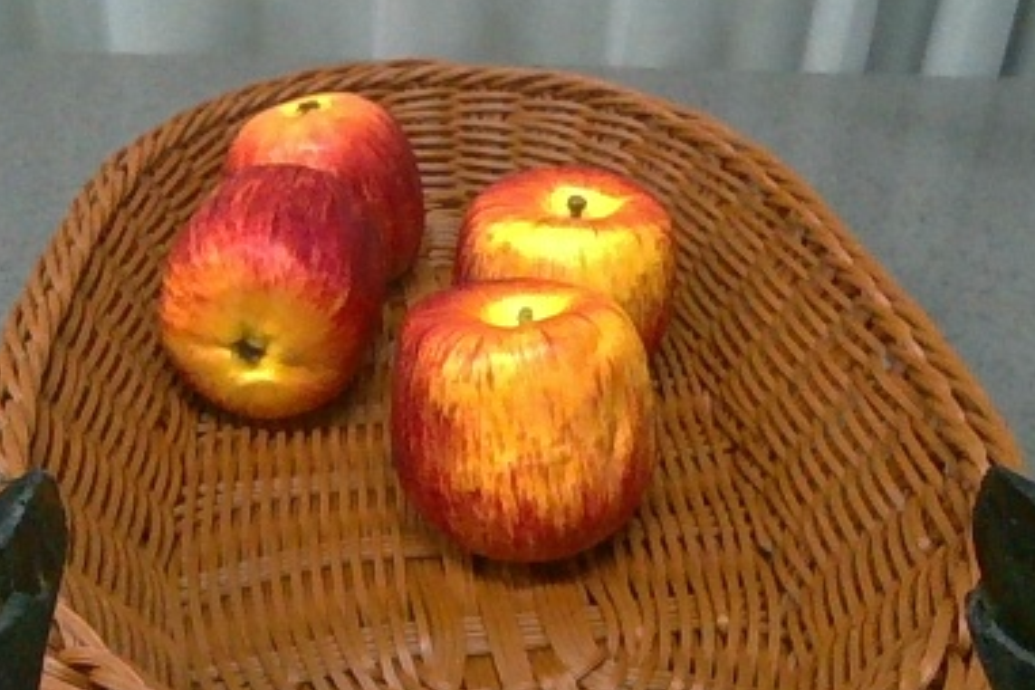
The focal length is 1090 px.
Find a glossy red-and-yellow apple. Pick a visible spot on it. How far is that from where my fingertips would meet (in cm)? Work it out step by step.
Where the fingertips would meet: pixel (499, 489), depth ≈ 10.2 cm
Glossy red-and-yellow apple: pixel (340, 134), depth ≈ 36.4 cm
Ahead = object depth - fingertip depth = 36.4 - 10.2 = 26.2 cm
Right of the fingertips ≈ -3.0 cm
Down from the fingertips ≈ -6.4 cm
Straight-line distance = √(ahead² + right² + down²) = √(26.2² + (-3.0)² + (-6.4)²) = 27.1 cm
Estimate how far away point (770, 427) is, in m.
0.312
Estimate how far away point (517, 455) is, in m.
0.255
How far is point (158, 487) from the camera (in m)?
0.298
